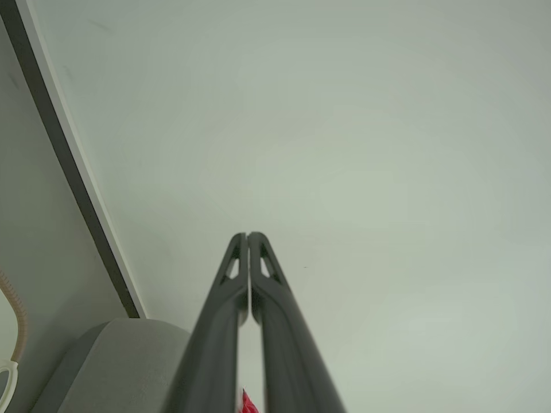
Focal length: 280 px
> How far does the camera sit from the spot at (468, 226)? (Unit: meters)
0.771 meters.
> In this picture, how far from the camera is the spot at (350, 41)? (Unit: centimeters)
54.4 centimeters.
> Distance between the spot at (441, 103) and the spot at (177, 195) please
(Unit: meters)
0.610 meters.
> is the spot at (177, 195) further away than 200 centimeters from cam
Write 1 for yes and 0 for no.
0
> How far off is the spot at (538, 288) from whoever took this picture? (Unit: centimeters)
89.6 centimeters.
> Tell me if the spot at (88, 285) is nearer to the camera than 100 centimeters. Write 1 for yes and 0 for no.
1
